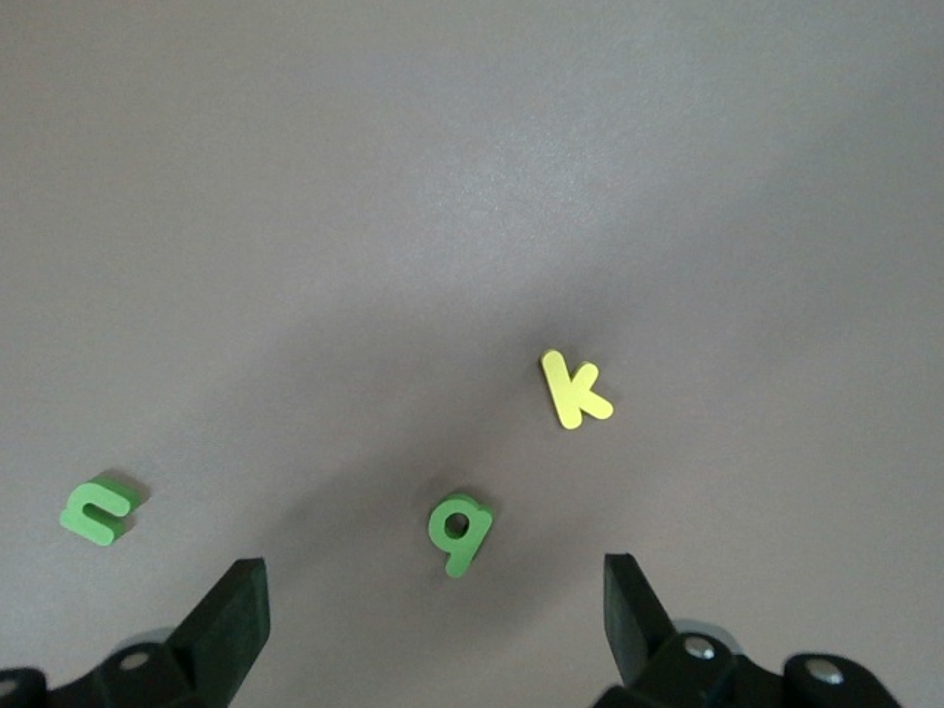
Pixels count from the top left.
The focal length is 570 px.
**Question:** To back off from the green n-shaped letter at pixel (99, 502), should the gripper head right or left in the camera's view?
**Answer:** Right

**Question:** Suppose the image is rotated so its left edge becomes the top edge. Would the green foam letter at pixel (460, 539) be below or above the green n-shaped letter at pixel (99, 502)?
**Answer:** Below

